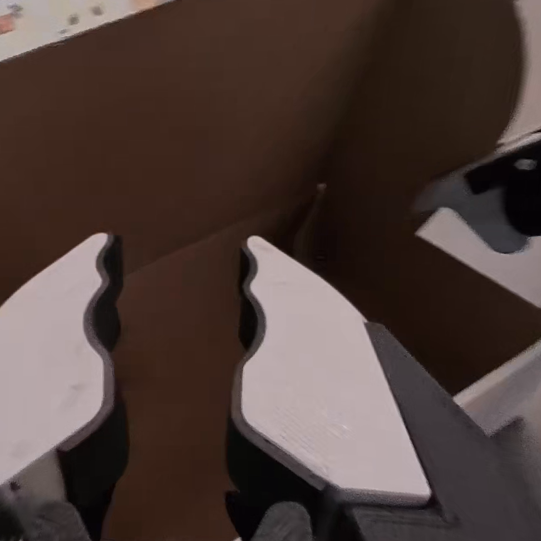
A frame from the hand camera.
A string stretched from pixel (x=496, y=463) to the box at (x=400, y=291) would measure 355 millimetres.
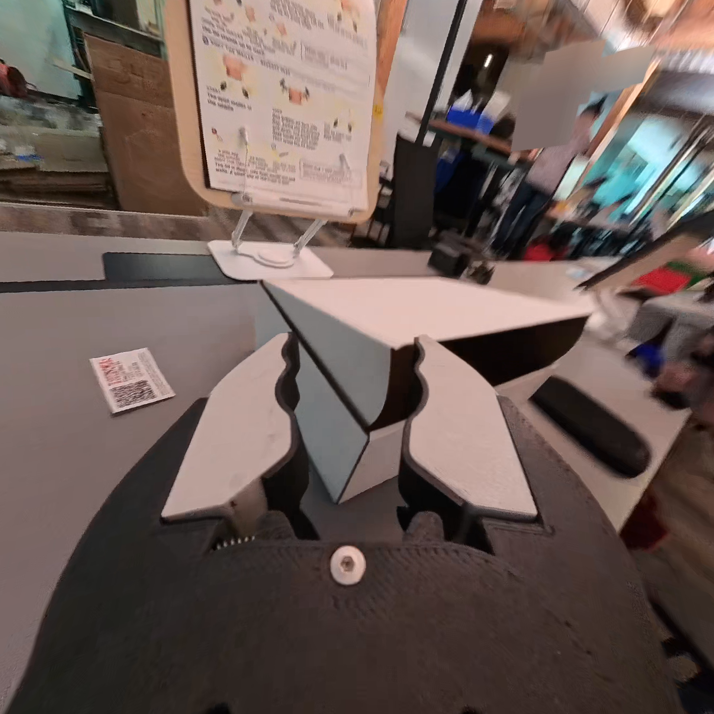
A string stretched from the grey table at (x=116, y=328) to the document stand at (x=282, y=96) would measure 400 millimetres.
